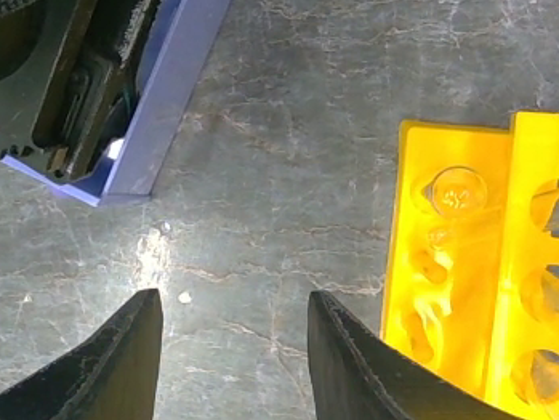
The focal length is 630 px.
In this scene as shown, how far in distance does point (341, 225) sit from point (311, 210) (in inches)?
0.71

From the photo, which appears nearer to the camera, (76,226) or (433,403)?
(433,403)

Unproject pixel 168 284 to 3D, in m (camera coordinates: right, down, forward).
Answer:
(-0.063, 0.042, 0.353)

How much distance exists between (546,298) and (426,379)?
0.158 meters

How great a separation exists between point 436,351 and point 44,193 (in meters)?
0.237

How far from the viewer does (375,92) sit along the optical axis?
33.5cm

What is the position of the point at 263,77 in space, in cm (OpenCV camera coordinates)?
(-0.9, -7.2, 34.3)

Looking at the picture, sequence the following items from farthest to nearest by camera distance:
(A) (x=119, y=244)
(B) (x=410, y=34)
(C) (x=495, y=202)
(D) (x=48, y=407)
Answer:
(A) (x=119, y=244), (B) (x=410, y=34), (C) (x=495, y=202), (D) (x=48, y=407)

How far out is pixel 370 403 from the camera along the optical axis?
0.272 feet

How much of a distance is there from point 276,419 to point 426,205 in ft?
0.466

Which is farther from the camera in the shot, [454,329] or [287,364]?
[287,364]

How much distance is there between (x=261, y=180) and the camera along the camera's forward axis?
0.344 m

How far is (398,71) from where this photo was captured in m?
0.333

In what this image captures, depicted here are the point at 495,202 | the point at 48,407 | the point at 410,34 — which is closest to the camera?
the point at 48,407

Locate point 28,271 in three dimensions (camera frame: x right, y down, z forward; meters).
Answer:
(-0.151, 0.037, 0.366)

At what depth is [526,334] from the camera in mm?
240

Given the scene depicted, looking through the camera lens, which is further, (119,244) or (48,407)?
(119,244)

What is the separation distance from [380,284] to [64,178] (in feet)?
0.594

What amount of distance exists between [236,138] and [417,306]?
5.15 inches

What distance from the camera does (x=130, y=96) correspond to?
0.266 meters

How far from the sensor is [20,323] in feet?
1.203

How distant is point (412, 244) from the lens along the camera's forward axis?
1.044ft

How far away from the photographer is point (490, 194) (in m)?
0.311
